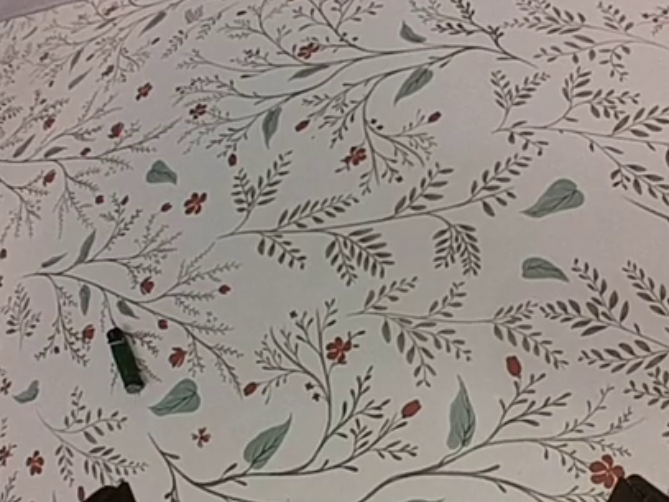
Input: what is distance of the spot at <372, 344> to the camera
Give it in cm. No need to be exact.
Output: About 27 centimeters
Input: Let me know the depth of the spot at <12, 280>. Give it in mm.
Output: About 390 millimeters
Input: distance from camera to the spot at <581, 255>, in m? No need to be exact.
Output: About 0.25 meters
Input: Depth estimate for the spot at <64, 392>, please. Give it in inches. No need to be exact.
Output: About 13 inches
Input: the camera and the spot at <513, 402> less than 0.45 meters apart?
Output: Yep
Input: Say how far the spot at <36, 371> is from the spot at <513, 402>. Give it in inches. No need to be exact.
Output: About 12 inches
